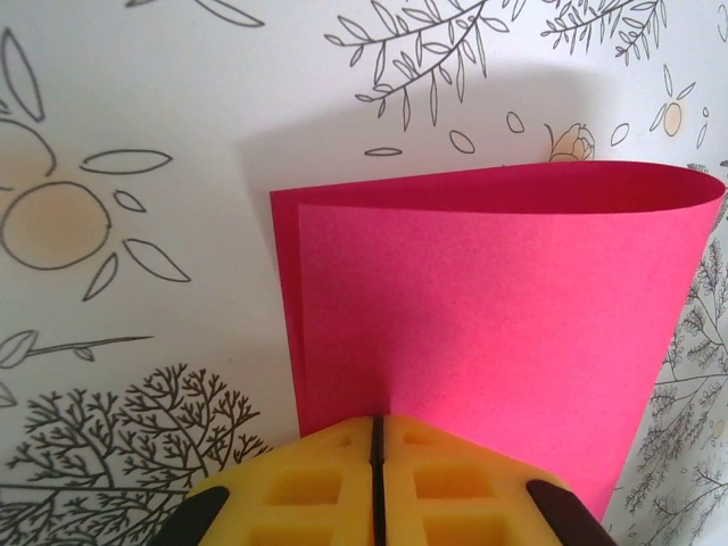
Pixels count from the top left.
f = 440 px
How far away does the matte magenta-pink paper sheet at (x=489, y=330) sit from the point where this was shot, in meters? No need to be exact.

approximately 0.09 m

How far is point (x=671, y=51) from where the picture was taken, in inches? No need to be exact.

approximately 5 in

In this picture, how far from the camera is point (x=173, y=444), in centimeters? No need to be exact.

approximately 7 cm

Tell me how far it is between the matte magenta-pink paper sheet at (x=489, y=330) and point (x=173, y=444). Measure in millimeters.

approximately 62 mm

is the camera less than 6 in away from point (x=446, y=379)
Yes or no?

yes

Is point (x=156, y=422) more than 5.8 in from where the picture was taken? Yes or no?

no

